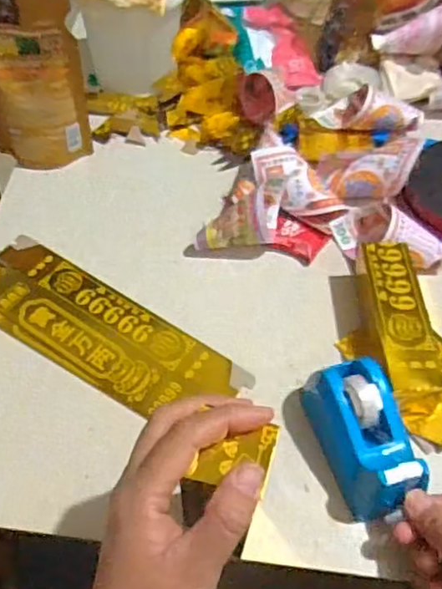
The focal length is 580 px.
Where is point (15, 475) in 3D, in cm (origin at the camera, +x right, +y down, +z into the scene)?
(-16.1, 14.2, 43.9)

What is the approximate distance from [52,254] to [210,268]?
0.515ft

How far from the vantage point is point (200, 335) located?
51.5cm

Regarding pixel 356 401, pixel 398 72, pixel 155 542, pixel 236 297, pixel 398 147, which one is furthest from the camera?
pixel 398 72

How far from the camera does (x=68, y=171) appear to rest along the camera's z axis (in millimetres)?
645

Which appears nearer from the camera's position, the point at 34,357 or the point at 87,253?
the point at 34,357

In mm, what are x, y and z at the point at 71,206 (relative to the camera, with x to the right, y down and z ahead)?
(-158, -92, 613)

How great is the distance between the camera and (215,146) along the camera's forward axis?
664 mm

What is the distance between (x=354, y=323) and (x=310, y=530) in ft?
0.635

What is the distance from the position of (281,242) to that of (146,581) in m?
0.371

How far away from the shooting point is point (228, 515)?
275mm

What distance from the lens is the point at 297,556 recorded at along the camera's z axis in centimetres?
41.0

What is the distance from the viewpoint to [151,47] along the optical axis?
691 mm

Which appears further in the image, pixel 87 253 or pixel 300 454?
pixel 87 253

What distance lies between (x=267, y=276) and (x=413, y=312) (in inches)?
5.37

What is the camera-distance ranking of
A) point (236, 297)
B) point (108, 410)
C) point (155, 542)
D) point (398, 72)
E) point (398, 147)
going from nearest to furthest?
point (155, 542) < point (108, 410) < point (236, 297) < point (398, 147) < point (398, 72)

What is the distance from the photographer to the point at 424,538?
15.07 inches

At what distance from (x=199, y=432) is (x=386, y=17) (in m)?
0.651

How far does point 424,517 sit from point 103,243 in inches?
14.79

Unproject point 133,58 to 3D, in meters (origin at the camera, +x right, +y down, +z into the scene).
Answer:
(-0.104, -0.278, 0.700)

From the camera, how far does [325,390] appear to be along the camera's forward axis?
0.446 metres

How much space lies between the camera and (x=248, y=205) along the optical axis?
54.3cm

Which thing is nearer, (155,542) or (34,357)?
(155,542)
